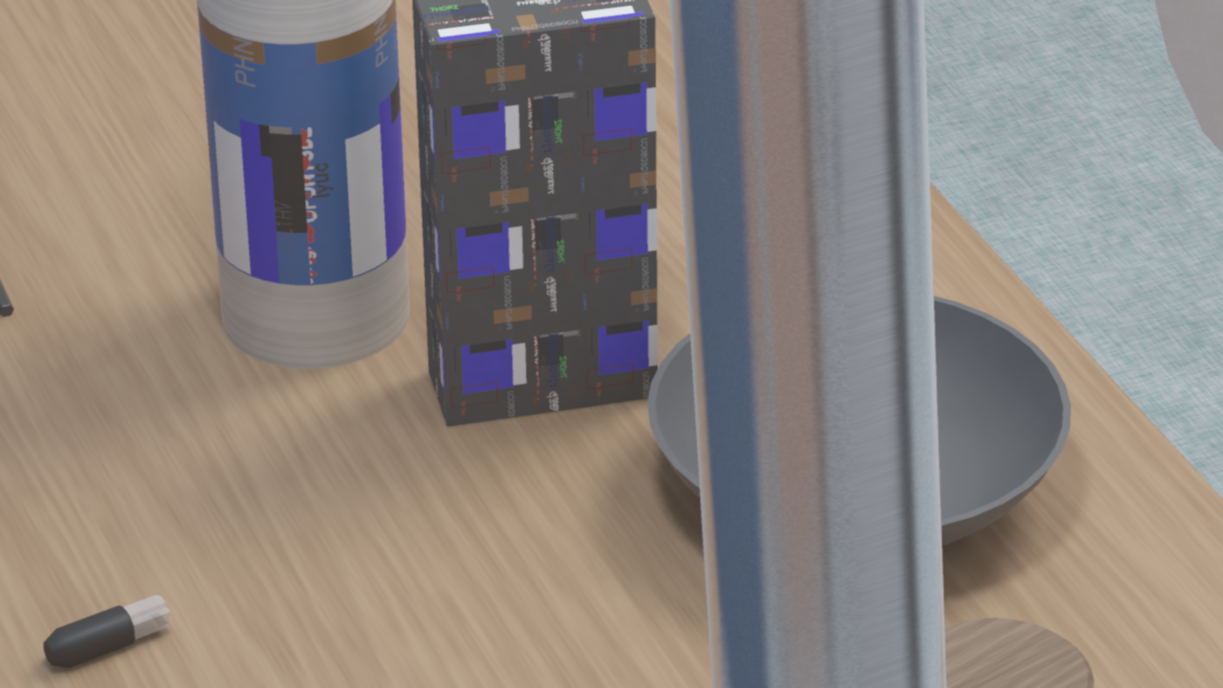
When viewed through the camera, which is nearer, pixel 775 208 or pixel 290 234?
pixel 775 208

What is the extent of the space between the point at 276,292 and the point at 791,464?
622 mm

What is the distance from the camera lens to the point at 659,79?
187.1 cm

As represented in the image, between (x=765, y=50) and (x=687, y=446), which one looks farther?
(x=687, y=446)

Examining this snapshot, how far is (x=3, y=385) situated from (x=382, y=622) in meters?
0.218

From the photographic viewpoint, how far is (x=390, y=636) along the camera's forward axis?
1.555 m

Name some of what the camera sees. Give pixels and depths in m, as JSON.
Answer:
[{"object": "plug", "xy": [106, 632], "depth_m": 1.540}]

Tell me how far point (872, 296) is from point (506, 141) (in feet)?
1.780

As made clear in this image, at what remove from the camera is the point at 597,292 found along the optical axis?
1.640 meters

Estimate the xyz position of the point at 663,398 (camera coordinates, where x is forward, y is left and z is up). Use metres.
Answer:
(1.615, -0.020, -0.021)

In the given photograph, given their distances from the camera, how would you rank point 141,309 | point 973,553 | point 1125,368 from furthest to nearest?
1. point 1125,368
2. point 141,309
3. point 973,553

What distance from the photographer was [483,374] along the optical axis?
64.95 inches

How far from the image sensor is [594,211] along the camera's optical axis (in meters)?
1.618

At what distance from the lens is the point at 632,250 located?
163.2cm

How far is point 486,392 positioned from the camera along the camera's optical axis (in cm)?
165.5

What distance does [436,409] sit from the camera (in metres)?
1.670

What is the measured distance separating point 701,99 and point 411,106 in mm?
815

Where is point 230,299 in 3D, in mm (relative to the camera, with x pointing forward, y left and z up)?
(1696, 152, 18)
